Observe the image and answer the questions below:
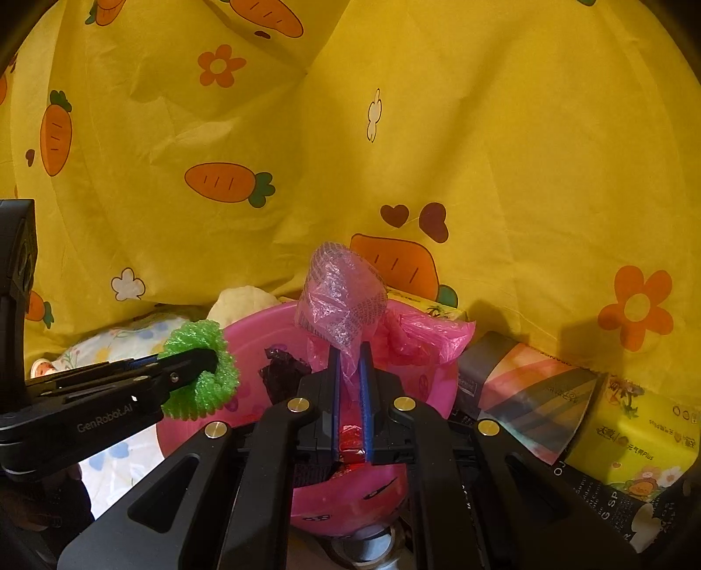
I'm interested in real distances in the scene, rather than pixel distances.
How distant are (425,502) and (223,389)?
0.114 meters

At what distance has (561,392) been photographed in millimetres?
176

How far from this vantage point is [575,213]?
0.162 meters

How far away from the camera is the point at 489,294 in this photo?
28.2 cm

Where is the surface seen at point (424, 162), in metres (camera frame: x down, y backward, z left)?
(-0.136, -0.265, -0.083)

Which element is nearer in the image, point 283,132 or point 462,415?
point 462,415

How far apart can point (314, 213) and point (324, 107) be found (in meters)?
0.198

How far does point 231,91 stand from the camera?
34.3 centimetres

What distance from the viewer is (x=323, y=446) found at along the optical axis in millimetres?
67

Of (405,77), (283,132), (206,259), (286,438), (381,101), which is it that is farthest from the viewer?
(206,259)

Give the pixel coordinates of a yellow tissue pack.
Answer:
[631, 430]

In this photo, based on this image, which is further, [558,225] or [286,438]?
[558,225]

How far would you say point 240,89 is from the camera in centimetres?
34.6

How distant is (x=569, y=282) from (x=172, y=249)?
1.850ft

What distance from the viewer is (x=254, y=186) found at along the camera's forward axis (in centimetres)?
45.1

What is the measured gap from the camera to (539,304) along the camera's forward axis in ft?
0.743

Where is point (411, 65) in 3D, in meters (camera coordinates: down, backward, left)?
(-0.239, -0.214, -0.068)

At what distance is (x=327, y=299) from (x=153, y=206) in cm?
44.9

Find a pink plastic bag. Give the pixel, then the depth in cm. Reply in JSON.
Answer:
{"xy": [342, 298], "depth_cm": 11.8}
